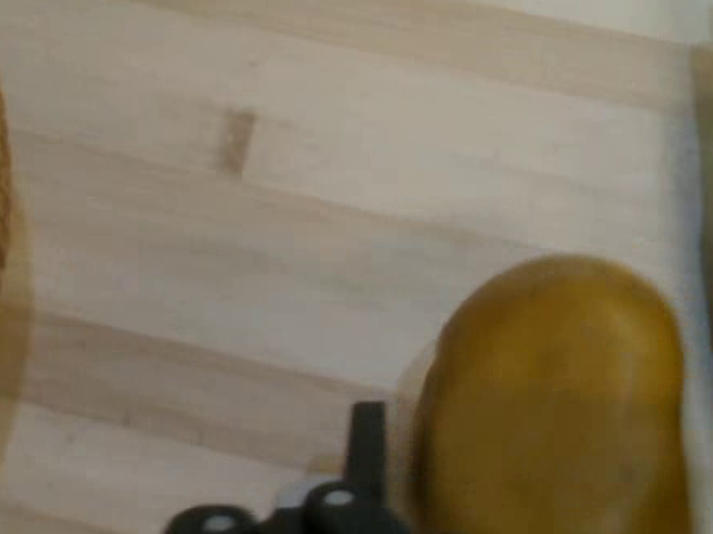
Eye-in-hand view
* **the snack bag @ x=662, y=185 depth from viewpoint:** No snack bag in this image
* **3D dist the board @ x=276, y=210 to the spot at x=436, y=17:** 0.07 meters
